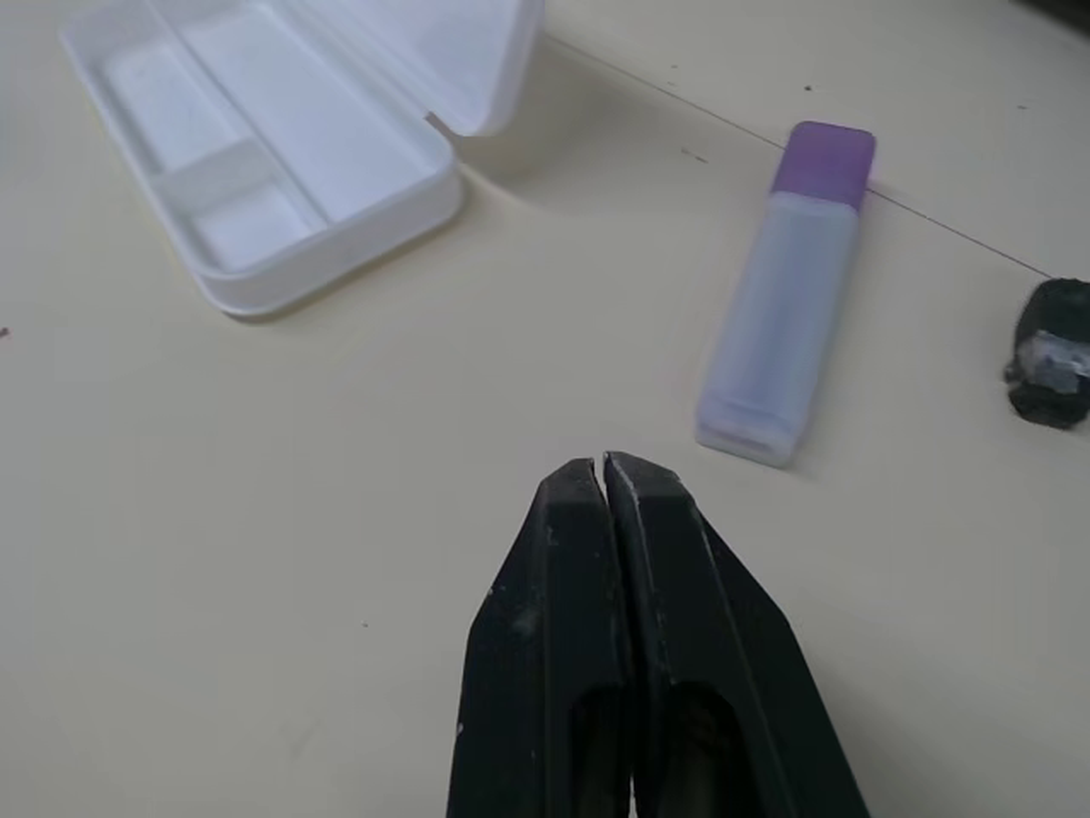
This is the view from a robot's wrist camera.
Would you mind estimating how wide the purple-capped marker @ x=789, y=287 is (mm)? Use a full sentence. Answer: From the image, the width of the purple-capped marker @ x=789, y=287 is estimated at 32 mm.
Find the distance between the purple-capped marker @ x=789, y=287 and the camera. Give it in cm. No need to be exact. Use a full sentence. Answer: The estimated depth of the purple-capped marker @ x=789, y=287 from the camera is 21 cm.
